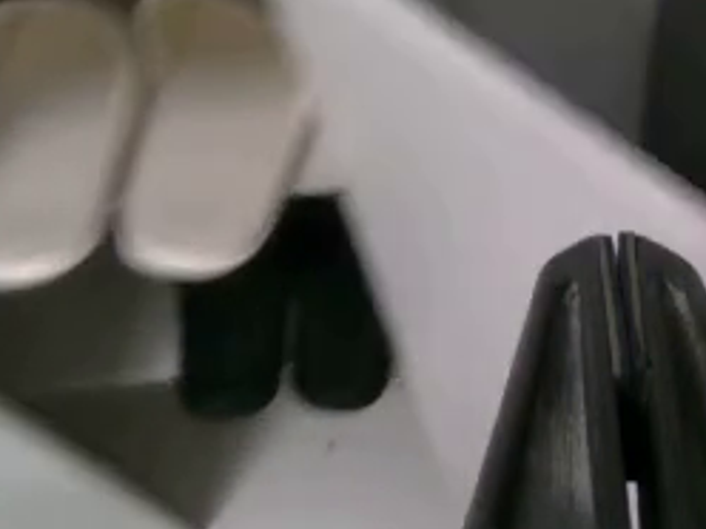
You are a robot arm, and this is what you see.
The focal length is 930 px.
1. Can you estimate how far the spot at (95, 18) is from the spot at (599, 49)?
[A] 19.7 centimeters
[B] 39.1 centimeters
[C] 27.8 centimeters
B
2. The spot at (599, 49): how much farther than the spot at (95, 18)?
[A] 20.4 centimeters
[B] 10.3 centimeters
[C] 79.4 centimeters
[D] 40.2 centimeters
A
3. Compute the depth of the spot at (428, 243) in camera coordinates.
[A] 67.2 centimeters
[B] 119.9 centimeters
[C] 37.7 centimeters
C
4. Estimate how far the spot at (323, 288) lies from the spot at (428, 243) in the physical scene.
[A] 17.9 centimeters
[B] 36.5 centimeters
B
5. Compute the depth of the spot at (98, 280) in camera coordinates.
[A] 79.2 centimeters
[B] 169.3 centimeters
A
